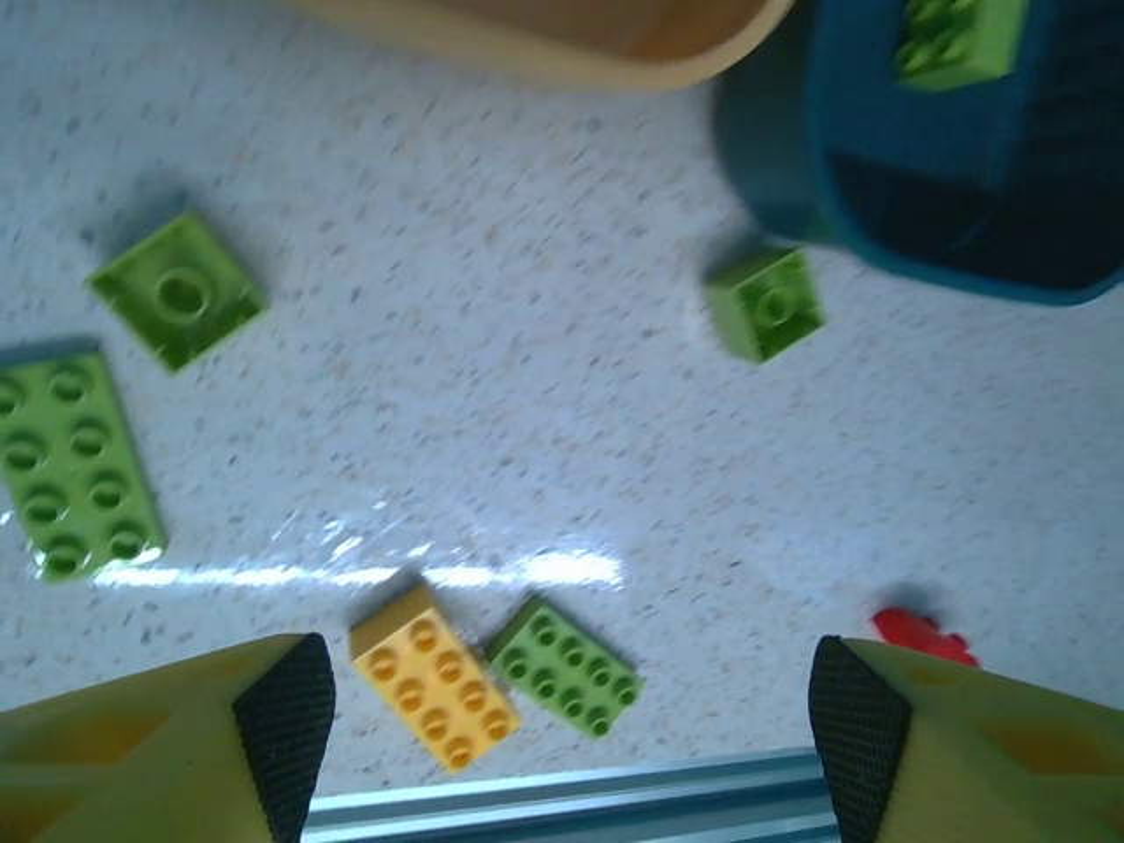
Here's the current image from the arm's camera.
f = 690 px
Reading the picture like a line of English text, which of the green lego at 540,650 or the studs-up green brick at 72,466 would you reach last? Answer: the green lego
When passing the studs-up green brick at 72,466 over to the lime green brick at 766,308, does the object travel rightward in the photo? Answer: yes
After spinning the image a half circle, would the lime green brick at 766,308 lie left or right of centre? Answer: left
